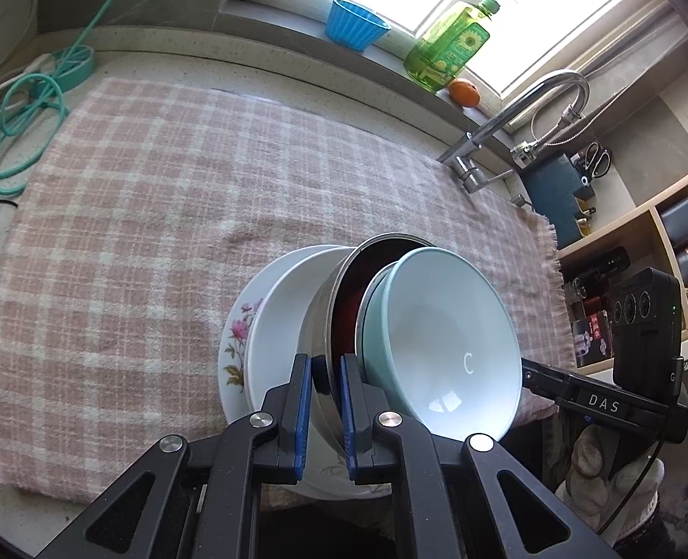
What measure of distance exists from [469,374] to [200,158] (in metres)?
0.281

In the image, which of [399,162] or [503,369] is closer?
[503,369]

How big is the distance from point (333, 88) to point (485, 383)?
506 millimetres

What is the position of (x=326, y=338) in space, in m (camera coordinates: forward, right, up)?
(0.118, -0.007, -0.024)

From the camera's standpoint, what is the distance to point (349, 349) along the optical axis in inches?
4.99

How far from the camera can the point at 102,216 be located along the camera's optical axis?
175 millimetres

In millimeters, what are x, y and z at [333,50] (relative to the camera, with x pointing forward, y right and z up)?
(386, -12, 383)

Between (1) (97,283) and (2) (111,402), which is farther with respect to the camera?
(1) (97,283)

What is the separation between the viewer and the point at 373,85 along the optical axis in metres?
0.450

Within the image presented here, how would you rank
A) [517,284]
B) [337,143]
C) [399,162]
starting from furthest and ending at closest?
[517,284] → [399,162] → [337,143]

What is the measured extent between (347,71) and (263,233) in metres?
0.373

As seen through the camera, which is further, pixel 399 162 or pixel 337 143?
pixel 399 162

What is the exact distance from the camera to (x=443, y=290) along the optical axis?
17.0 centimetres

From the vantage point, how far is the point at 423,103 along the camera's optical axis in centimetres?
50.1

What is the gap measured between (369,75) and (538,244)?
529 mm

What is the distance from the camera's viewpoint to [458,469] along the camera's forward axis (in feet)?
0.205

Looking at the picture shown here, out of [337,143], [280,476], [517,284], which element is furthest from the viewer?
[517,284]

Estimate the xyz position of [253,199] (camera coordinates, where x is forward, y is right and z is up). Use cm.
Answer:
(25.1, -8.1, 7.3)

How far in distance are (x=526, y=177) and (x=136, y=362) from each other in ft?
2.993

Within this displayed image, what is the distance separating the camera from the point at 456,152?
0.445 metres

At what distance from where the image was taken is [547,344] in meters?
0.465

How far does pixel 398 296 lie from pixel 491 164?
0.687 meters

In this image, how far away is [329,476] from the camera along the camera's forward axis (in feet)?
0.518
